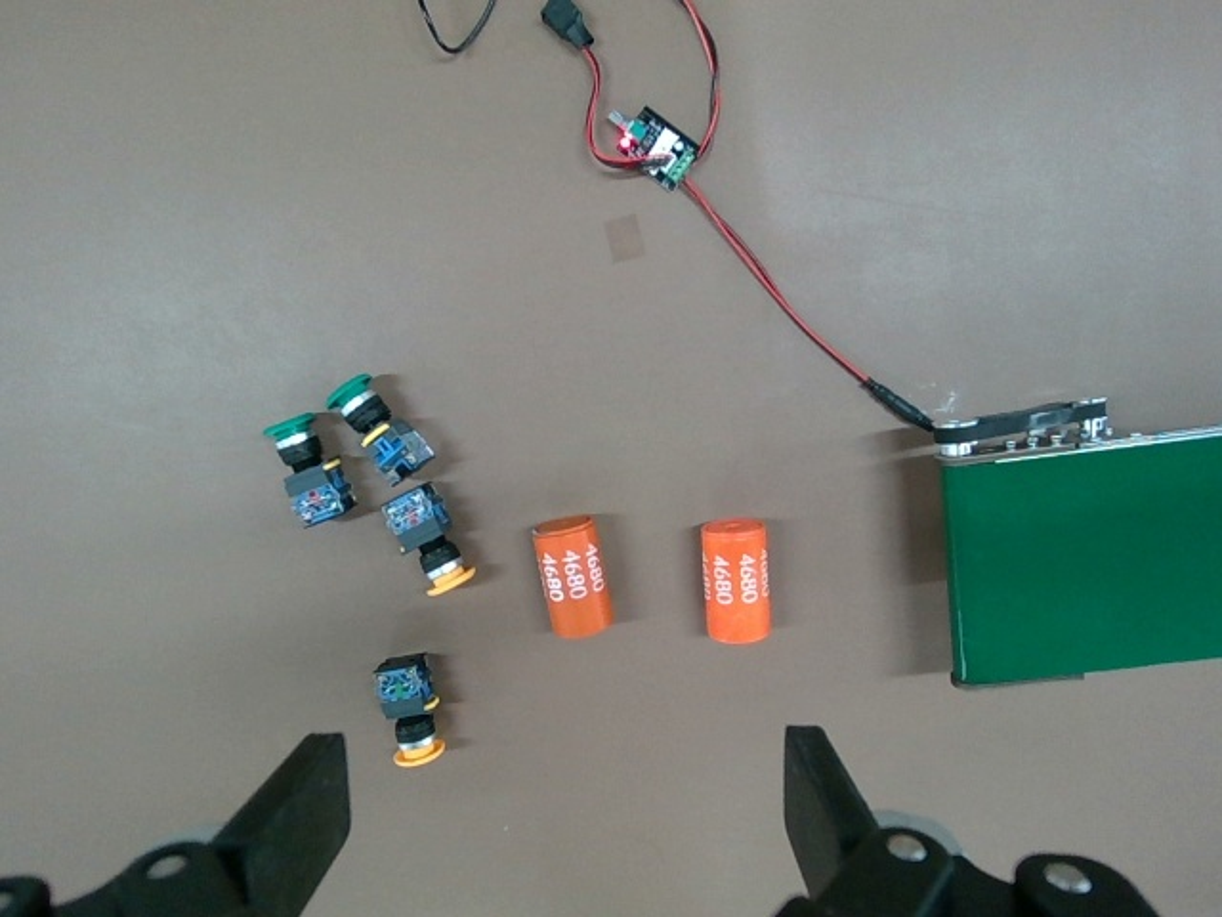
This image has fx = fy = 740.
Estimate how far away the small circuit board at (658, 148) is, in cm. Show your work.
Actual size ≈ 6.6 cm
Edges: (612, 112), (687, 171)
Apparent size = √((687 - 612)² + (171 - 112)²) = 95 px
Distance = focal length · actual size / apparent size = 740 · 6.6 / 95 = 51.4 cm
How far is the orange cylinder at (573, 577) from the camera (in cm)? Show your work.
Actual size ≈ 8.6 cm
Edges: (562, 518), (584, 636)
Apparent size = √((584 - 562)² + (636 - 518)²) = 120 px
Distance = focal length · actual size / apparent size = 740 · 8.6 / 120 = 53.0 cm
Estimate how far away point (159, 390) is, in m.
0.555
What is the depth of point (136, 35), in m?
0.514
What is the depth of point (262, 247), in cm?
53.5
